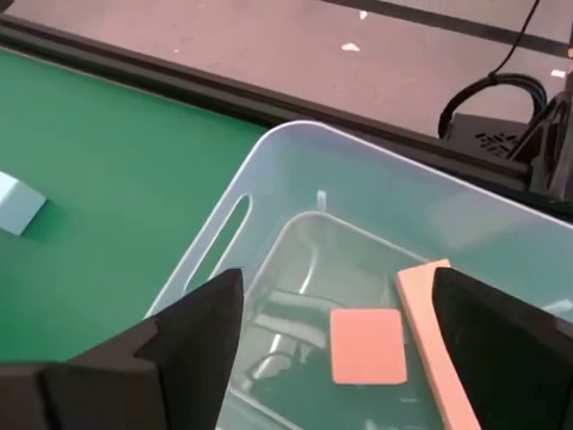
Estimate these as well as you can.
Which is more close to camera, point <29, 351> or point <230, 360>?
Point <230, 360>
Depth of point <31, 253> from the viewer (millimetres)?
259 mm
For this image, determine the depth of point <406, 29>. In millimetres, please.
1425 mm
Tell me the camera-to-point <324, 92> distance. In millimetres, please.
1339 mm
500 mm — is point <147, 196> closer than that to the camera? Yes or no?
Yes
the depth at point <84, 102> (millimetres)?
306 mm
